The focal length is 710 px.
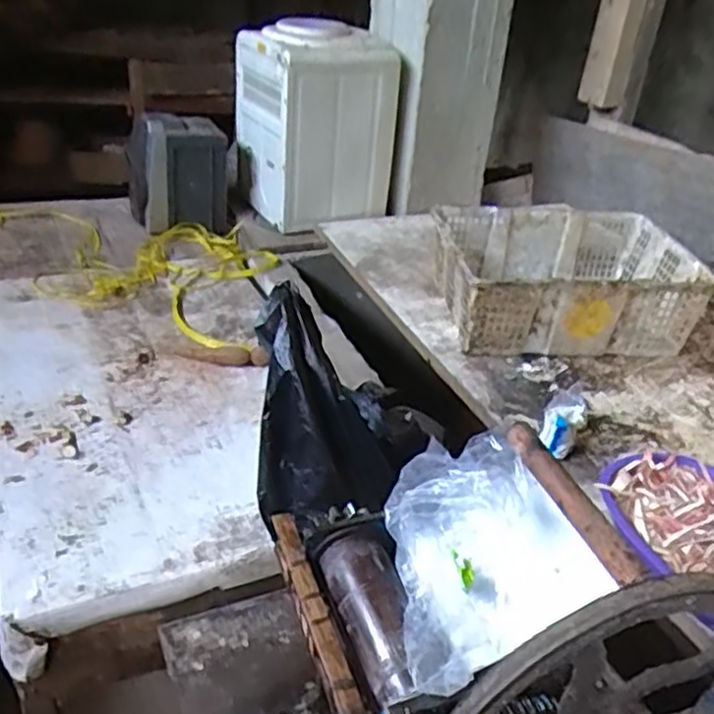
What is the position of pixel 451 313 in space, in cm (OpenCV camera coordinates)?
(18.5, -8.5, 137.9)

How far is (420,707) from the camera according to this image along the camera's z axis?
45.6cm

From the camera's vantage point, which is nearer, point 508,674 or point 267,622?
point 508,674

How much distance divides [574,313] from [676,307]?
19.0 centimetres

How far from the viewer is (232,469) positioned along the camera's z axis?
1.022 meters

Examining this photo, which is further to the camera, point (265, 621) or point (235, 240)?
point (235, 240)

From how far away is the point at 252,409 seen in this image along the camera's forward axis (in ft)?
3.801

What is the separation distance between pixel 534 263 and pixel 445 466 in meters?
1.058

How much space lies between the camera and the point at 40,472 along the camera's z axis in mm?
990

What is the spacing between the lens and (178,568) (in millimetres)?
872

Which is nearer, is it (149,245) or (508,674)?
(508,674)

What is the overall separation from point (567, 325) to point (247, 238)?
823mm

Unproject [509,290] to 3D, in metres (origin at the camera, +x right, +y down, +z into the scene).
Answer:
(0.266, -0.115, 1.229)

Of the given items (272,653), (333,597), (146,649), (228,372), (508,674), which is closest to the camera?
(508,674)

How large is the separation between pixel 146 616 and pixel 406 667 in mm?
484

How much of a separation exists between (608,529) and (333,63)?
1403 mm

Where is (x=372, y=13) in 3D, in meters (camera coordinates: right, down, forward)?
(0.038, -0.861, 1.770)

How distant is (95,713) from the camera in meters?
1.235

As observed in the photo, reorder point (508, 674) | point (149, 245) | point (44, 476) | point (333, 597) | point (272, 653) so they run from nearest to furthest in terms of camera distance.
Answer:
point (508, 674)
point (333, 597)
point (272, 653)
point (44, 476)
point (149, 245)

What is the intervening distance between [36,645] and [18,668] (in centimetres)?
4.0

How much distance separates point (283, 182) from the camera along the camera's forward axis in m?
1.692

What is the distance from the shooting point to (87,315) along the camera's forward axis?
1373mm

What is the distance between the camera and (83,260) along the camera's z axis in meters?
1.534
